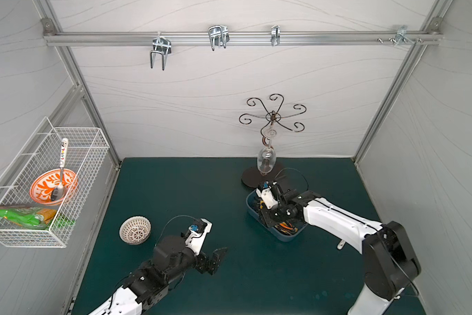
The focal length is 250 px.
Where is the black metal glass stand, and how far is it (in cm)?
(252, 179), 115.2 cm
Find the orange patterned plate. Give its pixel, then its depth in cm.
(41, 188), 68.4 cm
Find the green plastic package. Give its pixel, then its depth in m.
(45, 218), 0.571 m
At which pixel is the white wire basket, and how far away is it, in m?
(41, 195), 0.676 m
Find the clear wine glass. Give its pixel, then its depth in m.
(266, 158), 0.964 m
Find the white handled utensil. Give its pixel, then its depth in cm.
(61, 188), 68.3 cm
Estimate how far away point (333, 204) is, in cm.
62.5
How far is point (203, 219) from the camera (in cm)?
69.7
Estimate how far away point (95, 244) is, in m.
0.960
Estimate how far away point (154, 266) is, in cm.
60.0
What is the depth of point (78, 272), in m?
0.940
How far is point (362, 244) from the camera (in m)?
0.490
